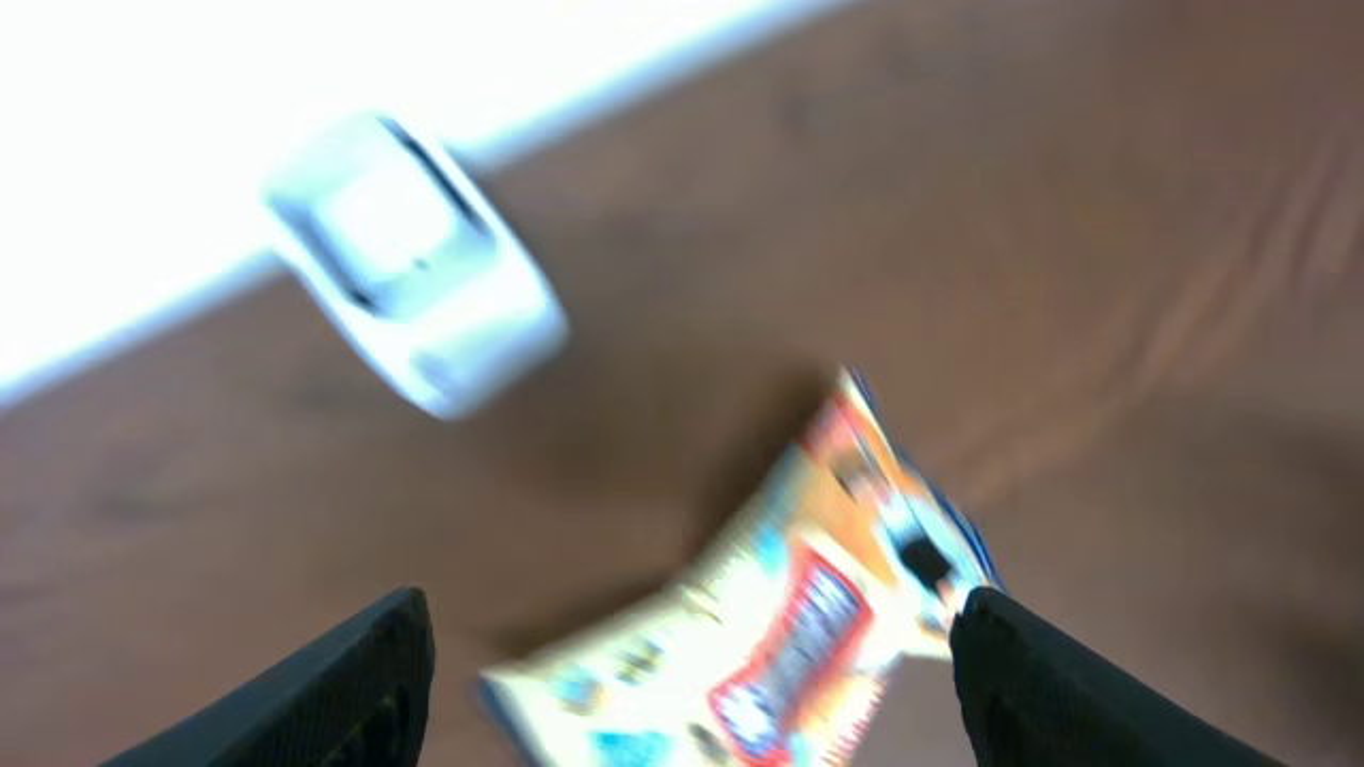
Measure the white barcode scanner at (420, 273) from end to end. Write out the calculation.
Physical size ≈ 15.0 cm
Opposite edges: (316, 141), (506, 382)
Size in the image = √((506 - 316)² + (382 - 141)²) = 307 px
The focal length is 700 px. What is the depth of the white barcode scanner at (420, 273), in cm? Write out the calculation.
Distance from the camera = focal length · physical size / size in the image = 700 · 15.0 / 307 = 34.2 cm
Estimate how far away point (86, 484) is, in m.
0.360
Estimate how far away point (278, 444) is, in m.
0.365
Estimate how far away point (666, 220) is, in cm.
41.7
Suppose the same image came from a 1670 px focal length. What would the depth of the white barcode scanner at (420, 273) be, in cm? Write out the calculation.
Distance from the camera = focal length · physical size / size in the image = 1670 · 15.0 / 307 = 81.6 cm
